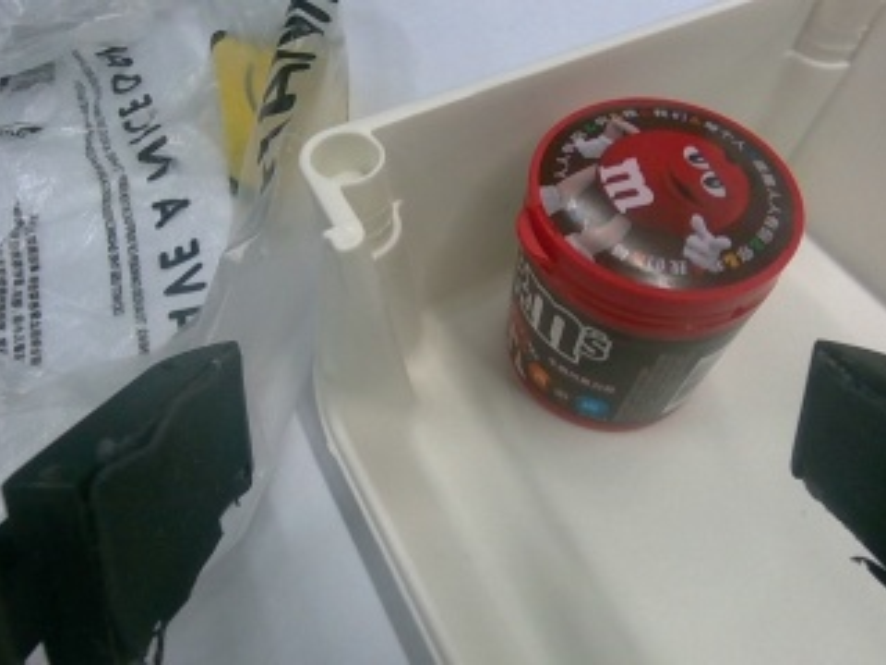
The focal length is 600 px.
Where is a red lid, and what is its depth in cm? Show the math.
Position in the image: (663, 214)
Endpoints: (536, 152), (778, 274)
Size in the image = sqrt((778 - 536)^2 + (274 - 152)^2) = 271 px
Physical size: about 6.1 cm
Distance = focal length * physical size / size in the image = 600 * 6.1 / 271 = 13.5 cm
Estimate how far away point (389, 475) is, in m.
0.170
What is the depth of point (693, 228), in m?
0.132
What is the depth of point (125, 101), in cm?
25.1
